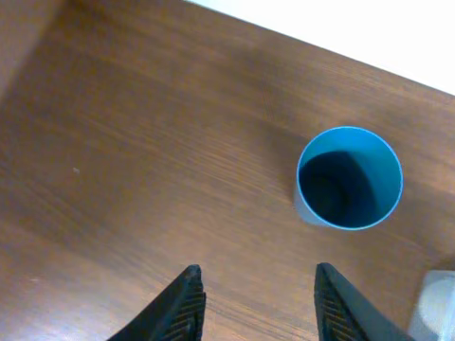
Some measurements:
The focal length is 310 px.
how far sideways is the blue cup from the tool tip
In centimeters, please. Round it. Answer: 11 right
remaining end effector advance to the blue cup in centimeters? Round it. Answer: 28
